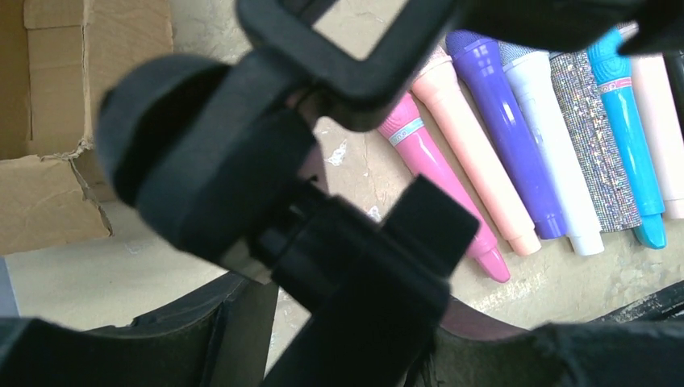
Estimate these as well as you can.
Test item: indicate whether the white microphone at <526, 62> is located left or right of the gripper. Right
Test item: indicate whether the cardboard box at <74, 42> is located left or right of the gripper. Left
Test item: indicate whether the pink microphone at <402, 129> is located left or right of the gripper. Right
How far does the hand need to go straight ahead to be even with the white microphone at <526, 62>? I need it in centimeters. 24.2 centimeters
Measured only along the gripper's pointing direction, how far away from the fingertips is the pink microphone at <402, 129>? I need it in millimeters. 181 millimeters
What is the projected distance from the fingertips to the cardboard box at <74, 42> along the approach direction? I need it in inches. 10.5 inches
